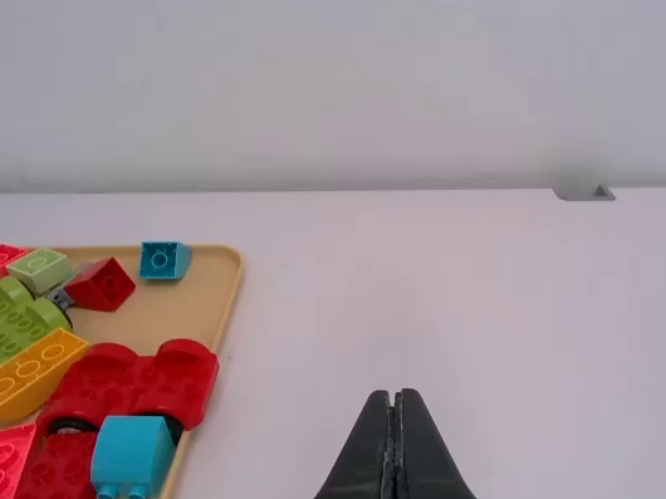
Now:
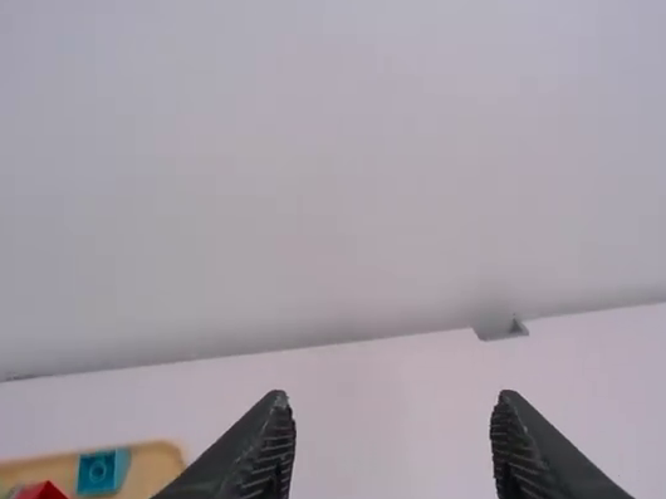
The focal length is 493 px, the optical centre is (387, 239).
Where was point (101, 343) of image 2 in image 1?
[166, 165]
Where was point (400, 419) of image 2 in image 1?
[469, 256]
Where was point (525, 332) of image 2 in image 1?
[610, 196]
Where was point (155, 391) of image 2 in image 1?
[217, 210]
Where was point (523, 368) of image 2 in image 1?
[608, 228]
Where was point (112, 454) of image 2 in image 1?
[173, 246]
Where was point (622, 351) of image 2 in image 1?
out of view
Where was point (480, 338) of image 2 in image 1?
[561, 198]
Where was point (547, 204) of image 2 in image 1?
[659, 50]
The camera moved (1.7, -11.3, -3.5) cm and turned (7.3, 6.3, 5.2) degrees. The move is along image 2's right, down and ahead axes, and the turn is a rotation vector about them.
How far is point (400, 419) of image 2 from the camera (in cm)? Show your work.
Match in image 1: (469, 256)
Lens distortion: small
With the camera's turn undone = (469, 256) rotated by (-7.3, -6.3, -5.2) degrees = (419, 314)
Disparity in y = 314 - 419 = -105 px
Pixels from centre = 314 - 239 = 75 px
Depth = (focal length × move down - pixels from centre × move ahead) / disparity = (493 × (-11.3) - 75 × (-3.5)) / (-105) = (-5570.9 - (-262.5)) / (-105) = -5308.4 / (-105) = 50.6 cm
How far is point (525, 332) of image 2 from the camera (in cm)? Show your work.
Match in image 1: (610, 196)
Lens distortion: small
With the camera's turn undone = (610, 196) rotated by (-7.3, -6.3, -5.2) degrees = (545, 243)
Disparity in y = 243 - 332 = -89 px
Pixels from centre = 243 - 239 = 4 px
Depth = (focal length × move down - pixels from centre × move ahead) / disparity = (493 × (-11.3) - 4 × (-3.5)) / (-89) = (-5570.9 - (-14)) / (-89) = -5556.9 / (-89) = 62.4 cm
